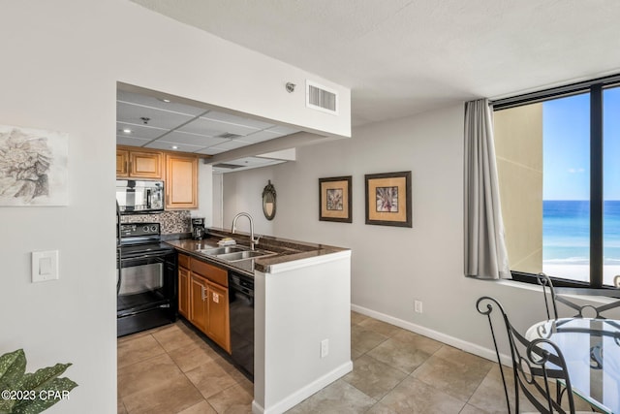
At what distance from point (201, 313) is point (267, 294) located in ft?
4.73

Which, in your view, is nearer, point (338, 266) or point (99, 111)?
point (99, 111)

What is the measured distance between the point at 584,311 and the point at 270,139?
318 centimetres

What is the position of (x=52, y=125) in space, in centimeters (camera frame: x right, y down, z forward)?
(-110, -35, 126)

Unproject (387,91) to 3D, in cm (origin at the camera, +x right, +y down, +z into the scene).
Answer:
(70, -104, 267)

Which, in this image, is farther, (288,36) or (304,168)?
(304,168)

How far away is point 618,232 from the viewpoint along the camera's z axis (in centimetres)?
233

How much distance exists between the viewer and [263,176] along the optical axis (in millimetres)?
5734

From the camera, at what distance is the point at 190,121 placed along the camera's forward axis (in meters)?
2.53

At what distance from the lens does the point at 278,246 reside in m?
3.18

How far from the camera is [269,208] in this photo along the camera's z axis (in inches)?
215

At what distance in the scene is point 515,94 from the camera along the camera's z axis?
269 cm

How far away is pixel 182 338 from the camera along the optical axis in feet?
10.4

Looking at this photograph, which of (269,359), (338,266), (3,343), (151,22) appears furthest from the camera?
(338,266)

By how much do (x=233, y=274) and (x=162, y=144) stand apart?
202 cm

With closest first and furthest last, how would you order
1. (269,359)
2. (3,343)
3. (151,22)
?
(3,343)
(151,22)
(269,359)

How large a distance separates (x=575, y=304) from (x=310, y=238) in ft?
10.5

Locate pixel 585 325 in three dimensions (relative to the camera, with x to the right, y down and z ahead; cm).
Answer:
(170, 73, 182)

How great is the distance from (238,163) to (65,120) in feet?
11.4

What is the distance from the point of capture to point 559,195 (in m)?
2.61

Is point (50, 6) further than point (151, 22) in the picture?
No

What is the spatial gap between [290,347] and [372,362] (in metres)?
1.01

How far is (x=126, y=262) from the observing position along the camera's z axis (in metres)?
3.19
